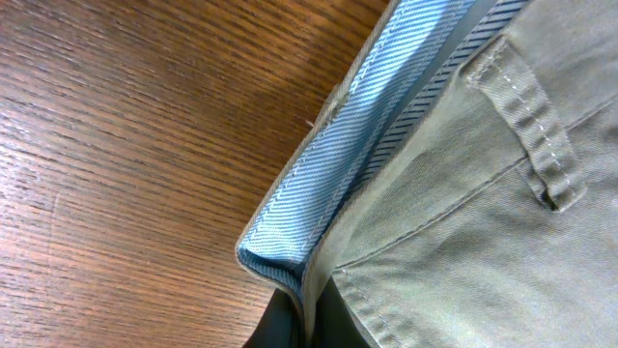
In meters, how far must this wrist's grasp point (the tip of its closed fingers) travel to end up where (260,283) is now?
0.016

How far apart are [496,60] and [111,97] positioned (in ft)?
0.306

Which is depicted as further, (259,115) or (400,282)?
(400,282)

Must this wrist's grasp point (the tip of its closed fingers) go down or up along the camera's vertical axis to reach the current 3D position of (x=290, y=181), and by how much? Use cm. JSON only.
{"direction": "up", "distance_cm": 3.2}

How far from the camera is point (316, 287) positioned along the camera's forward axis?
7.9cm

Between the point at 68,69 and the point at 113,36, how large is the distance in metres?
0.013

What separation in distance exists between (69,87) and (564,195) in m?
0.136

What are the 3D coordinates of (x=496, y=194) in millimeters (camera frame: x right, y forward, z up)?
(55, 92, -6)

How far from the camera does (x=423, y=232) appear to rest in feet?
0.309

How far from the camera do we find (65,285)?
0.090 meters

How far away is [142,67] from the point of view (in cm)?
7.0

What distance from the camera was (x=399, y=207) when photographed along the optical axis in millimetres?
91

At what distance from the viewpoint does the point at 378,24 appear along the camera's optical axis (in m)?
0.071

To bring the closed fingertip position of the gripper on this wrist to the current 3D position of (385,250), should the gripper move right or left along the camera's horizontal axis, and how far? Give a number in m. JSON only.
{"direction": "right", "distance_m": 0.024}

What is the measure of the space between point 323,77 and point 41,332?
0.374 ft

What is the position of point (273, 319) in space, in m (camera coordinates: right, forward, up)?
(-0.008, 0.064, -0.030)

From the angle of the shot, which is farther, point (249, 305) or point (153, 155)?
point (249, 305)

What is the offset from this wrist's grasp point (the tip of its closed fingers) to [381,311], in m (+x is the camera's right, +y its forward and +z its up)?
(0.024, 0.008, -0.012)

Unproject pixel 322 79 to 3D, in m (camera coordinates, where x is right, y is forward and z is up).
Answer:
(0.003, 0.076, 0.023)

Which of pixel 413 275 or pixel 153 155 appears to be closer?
pixel 153 155

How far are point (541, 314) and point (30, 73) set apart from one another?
6.58 inches

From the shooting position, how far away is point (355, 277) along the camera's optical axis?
0.098 metres

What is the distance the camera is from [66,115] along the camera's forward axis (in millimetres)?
72

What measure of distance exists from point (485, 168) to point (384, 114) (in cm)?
3.5

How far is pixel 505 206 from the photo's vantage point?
9.3 centimetres
